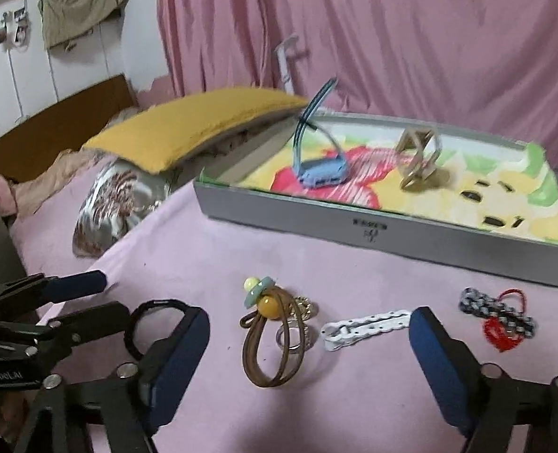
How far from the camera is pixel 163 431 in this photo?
11.9cm

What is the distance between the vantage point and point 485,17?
68.2 cm

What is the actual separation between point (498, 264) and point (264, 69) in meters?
1.48

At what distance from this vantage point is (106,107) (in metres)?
2.00

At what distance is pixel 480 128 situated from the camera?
0.98 metres

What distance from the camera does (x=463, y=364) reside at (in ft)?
0.21

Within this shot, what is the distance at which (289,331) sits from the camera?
158 mm

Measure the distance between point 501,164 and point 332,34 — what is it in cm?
115.7

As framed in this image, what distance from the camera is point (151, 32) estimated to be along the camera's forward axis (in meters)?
1.68

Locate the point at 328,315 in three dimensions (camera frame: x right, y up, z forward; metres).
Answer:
(0.029, -0.054, 0.167)

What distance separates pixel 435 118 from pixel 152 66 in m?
2.03

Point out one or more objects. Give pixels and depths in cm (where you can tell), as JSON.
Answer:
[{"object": "white chain strap", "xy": [366, 326]}, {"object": "long pink curtain", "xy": [399, 25], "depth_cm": 93.0}, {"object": "pale pink cloth", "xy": [352, 434], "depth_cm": 10.8}]

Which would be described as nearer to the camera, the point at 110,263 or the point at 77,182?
the point at 110,263

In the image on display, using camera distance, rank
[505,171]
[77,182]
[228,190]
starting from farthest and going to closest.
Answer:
[77,182]
[505,171]
[228,190]

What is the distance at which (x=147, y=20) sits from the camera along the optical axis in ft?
5.31

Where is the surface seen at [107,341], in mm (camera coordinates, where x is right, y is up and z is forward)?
(-127, -81, 171)

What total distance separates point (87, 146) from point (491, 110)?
1.45 meters

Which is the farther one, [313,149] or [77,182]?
[77,182]
